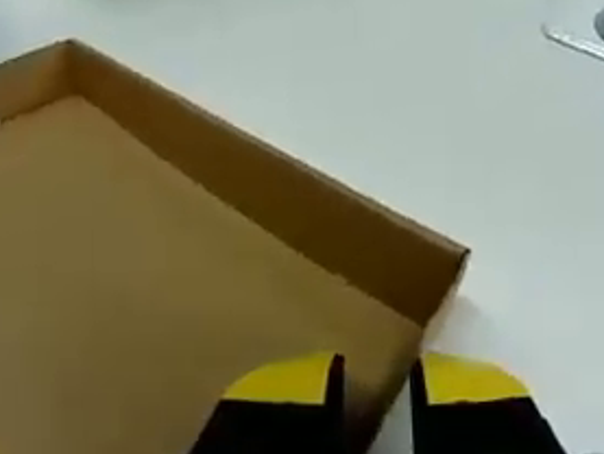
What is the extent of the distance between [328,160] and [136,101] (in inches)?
4.24

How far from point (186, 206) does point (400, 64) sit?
131 mm

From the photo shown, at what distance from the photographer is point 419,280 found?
149 millimetres

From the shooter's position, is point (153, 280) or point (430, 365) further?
point (153, 280)

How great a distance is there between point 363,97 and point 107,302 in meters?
0.157

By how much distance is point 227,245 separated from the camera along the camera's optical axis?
0.643 ft

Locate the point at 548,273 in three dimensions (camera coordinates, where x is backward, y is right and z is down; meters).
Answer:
(-0.162, 0.095, 0.021)

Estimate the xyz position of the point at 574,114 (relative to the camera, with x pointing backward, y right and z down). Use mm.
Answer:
(-181, 126, -49)

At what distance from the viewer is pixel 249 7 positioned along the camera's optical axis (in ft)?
0.956

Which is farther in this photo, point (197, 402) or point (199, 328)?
point (199, 328)

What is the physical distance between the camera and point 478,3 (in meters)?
0.226

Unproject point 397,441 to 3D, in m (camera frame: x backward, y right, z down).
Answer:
(-0.159, 0.033, 0.083)

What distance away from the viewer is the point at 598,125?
0.573 feet

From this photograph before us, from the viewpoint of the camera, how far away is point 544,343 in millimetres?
153

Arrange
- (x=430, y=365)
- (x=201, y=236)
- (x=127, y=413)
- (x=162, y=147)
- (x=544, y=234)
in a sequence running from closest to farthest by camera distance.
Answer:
(x=430, y=365)
(x=127, y=413)
(x=544, y=234)
(x=201, y=236)
(x=162, y=147)

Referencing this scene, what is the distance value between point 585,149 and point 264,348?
0.158 meters

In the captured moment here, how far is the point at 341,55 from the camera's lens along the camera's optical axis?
0.243 m

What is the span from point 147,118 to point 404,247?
0.507ft

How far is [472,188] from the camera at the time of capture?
7.37 inches

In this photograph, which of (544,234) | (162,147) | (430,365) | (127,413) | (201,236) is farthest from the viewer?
(162,147)

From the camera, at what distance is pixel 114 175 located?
0.233m

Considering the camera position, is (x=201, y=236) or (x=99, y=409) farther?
(x=201, y=236)

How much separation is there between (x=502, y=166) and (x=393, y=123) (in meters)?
0.057
